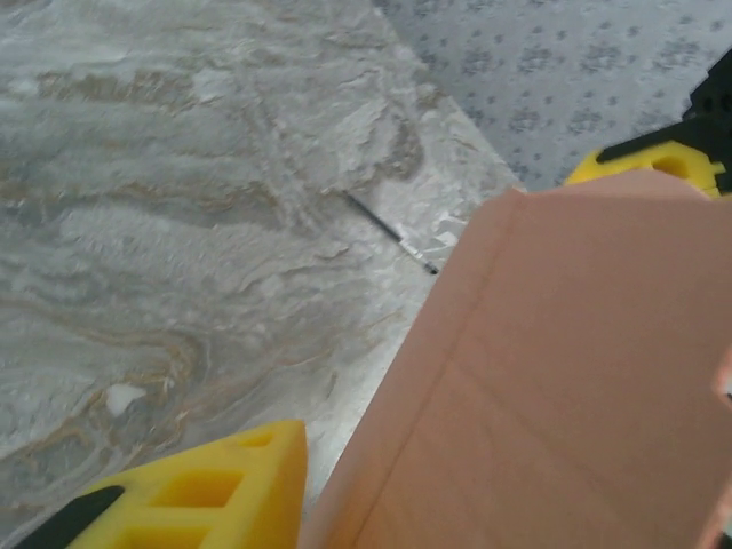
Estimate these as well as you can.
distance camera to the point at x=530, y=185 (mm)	743
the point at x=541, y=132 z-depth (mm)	689
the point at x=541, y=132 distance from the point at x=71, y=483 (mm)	702
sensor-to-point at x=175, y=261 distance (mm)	330
